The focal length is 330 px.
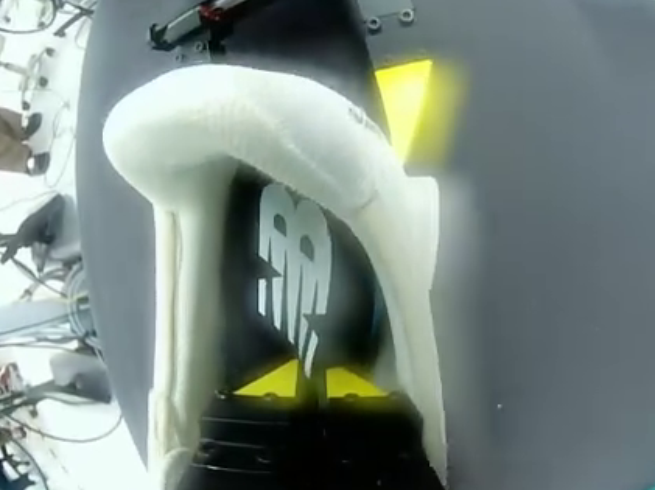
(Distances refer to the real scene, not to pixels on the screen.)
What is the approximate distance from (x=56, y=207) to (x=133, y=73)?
0.863 m

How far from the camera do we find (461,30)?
0.137 metres

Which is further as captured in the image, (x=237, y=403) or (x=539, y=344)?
(x=539, y=344)

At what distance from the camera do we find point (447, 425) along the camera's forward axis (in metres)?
0.146

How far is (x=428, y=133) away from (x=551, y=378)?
0.470 feet

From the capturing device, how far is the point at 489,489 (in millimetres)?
140

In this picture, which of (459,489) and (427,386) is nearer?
(427,386)

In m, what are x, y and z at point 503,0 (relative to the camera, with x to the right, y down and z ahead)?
(0.103, -0.139, 0.129)

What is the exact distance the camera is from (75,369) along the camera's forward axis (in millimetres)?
772

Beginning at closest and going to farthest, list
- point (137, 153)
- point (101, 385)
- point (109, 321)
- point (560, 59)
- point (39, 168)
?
point (137, 153) → point (560, 59) → point (109, 321) → point (101, 385) → point (39, 168)

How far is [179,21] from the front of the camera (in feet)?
0.397

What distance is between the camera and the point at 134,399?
18.9 centimetres

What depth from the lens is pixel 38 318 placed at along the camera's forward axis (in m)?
0.614

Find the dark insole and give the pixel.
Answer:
[297,254]

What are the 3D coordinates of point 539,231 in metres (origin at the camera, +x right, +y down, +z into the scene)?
(0.102, -0.006, 0.135)

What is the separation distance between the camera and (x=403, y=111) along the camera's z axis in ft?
0.325

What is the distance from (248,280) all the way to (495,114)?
0.449 feet
